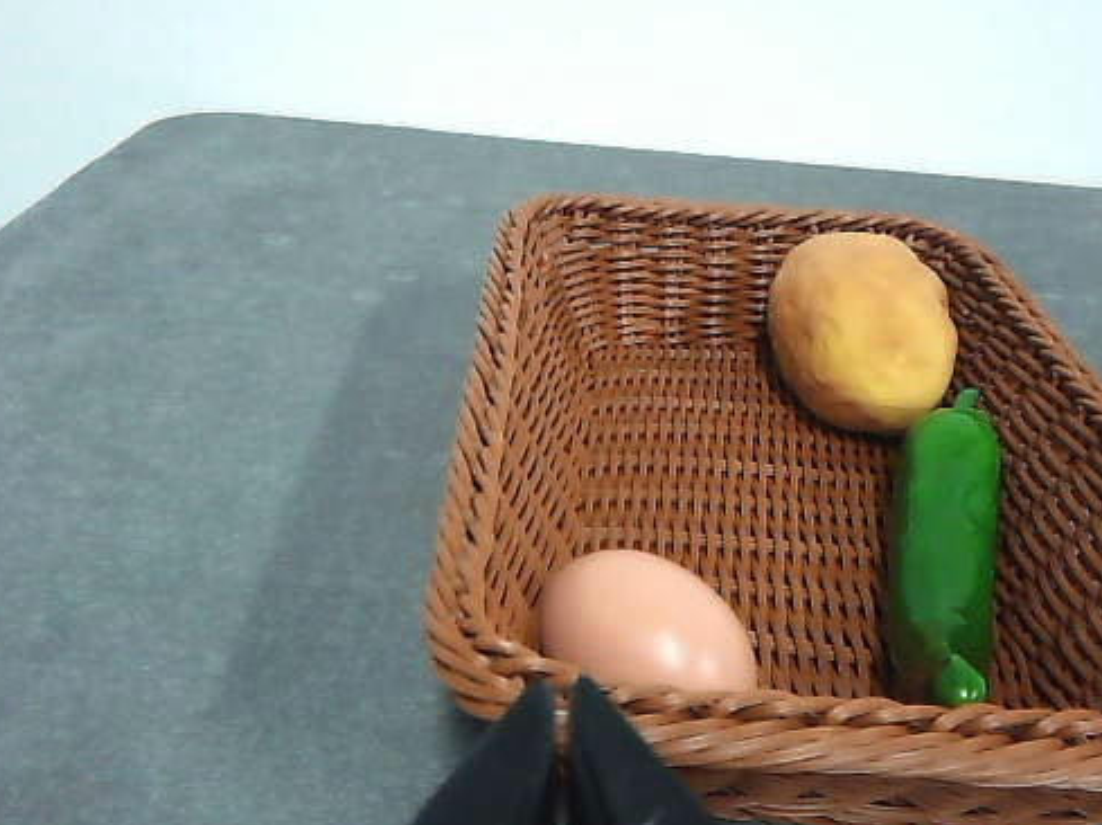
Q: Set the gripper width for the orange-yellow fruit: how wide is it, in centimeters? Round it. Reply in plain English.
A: The orange-yellow fruit measures 7 cm across.
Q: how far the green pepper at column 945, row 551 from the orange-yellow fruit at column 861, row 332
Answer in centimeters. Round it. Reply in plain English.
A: The direct distance between the green pepper and the orange-yellow fruit works out to 9 cm.
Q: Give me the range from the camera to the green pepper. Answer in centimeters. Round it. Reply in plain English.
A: The distance between the lens and the green pepper is 29 cm.
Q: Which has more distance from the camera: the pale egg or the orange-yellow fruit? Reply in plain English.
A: Of the two, the orange-yellow fruit and the pale egg, the farther is the orange-yellow fruit.
